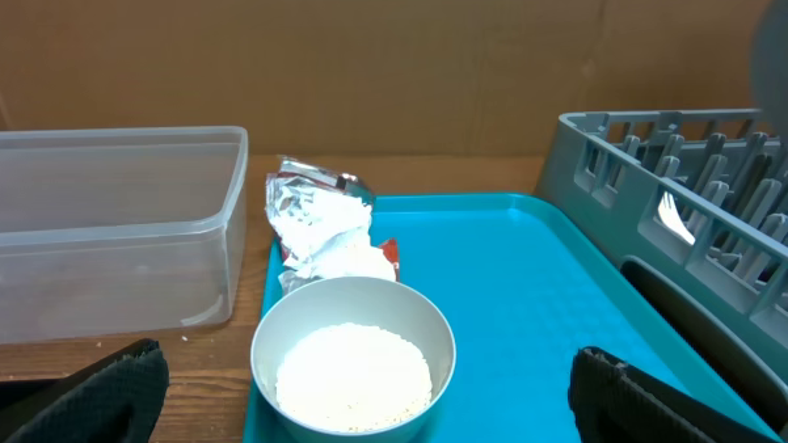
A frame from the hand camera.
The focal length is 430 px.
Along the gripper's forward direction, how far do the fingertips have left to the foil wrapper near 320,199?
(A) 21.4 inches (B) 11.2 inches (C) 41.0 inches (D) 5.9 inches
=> (B) 11.2 inches
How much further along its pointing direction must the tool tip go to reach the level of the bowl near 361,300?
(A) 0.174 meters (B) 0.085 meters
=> (A) 0.174 meters
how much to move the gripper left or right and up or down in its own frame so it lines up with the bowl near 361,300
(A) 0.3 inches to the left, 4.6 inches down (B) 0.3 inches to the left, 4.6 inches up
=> (A) 0.3 inches to the left, 4.6 inches down
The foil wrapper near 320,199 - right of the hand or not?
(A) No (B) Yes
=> (A) No
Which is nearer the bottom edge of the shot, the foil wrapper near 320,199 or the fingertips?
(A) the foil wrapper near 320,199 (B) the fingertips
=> (B) the fingertips
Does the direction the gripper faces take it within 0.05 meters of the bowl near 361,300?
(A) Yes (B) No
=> (B) No
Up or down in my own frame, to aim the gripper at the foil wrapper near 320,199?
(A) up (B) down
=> (B) down
